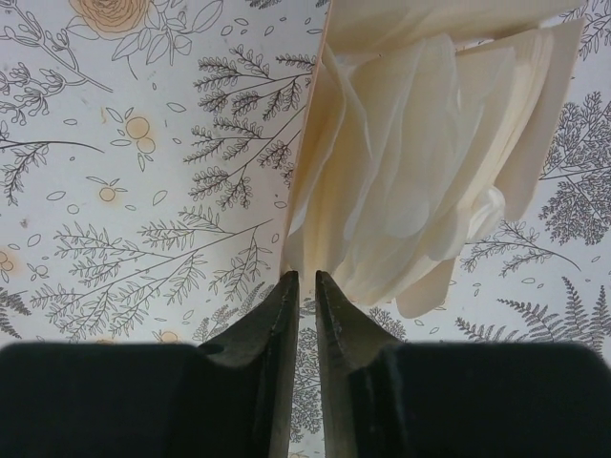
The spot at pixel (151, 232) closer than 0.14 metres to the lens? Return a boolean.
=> false
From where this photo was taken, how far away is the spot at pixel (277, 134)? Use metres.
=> 0.205 metres
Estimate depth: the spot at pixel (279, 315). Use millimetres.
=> 104 millimetres
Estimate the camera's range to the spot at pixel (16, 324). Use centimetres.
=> 23.2 centimetres
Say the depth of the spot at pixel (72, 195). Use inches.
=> 8.3 inches
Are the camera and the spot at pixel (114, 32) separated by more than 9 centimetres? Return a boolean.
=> true
